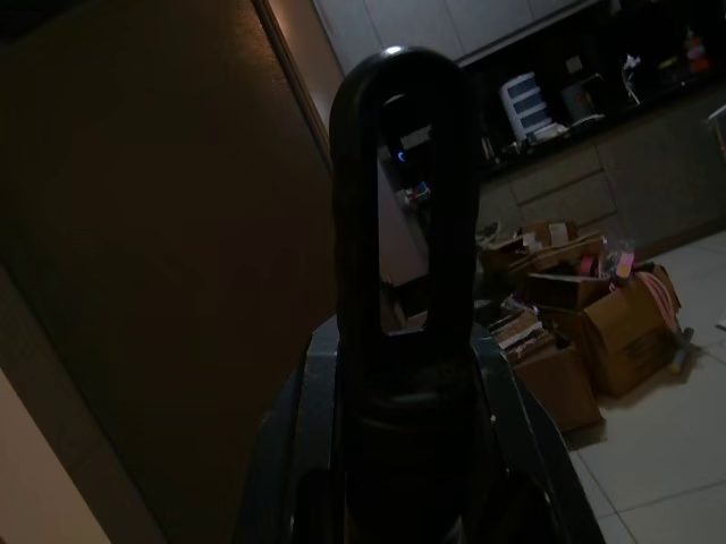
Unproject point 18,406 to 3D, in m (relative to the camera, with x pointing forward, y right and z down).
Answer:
(0.575, -0.443, 0.171)

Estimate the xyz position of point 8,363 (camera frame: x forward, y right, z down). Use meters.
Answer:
(0.585, -0.465, 0.118)

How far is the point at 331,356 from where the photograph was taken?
7.7cm

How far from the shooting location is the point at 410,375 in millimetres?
73

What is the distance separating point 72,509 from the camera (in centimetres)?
59.9

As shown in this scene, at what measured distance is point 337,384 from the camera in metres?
0.073

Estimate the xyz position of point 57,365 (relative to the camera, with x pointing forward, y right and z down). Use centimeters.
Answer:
(64.4, -44.1, 13.3)

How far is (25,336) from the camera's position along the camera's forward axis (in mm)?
625

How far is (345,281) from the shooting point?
6.8 centimetres

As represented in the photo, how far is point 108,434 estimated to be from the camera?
663mm

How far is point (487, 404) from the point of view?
0.071 metres

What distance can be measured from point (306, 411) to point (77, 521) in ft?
2.378

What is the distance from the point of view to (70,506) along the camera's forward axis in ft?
1.962

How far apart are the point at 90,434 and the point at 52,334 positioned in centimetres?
15.5

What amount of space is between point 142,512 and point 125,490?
0.045 meters

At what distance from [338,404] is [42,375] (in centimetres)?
71.1

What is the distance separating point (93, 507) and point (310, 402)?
70.7 cm
